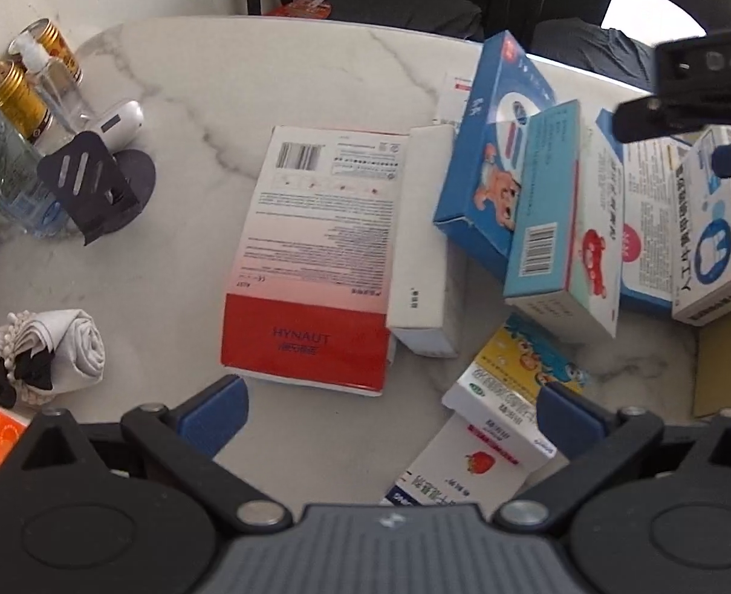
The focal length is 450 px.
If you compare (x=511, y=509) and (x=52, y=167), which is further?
(x=52, y=167)

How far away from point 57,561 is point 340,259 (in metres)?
0.233

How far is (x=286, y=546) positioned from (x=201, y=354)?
26.1 cm

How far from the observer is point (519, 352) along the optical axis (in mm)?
253

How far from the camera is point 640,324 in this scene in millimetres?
288

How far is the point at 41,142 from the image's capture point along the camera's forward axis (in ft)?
1.226

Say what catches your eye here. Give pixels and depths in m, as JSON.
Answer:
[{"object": "marble table", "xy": [196, 84], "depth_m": 0.385}, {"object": "bear", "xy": [485, 169], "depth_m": 0.239}, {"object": "narrow white box", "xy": [419, 241], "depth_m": 0.250}, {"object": "rolled white cloth", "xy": [75, 345], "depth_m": 0.252}, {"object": "strawberry", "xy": [480, 462], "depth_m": 0.237}, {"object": "black phone stand", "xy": [94, 181], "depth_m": 0.287}]

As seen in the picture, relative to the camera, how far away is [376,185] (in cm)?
28.4

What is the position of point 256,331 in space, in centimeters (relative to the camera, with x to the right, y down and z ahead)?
(-6.4, 2.0, 25.8)

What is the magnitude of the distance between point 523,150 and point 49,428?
11.27 inches

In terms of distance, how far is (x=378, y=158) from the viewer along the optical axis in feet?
0.954

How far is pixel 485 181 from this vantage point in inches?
9.34

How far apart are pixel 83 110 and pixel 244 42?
18.1 centimetres

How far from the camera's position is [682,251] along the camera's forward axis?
0.854ft

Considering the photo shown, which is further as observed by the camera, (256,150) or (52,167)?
(256,150)

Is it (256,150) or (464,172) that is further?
(256,150)

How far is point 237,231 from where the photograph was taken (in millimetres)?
326

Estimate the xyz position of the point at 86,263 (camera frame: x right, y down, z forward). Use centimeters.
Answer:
(-23.2, -2.5, 32.3)
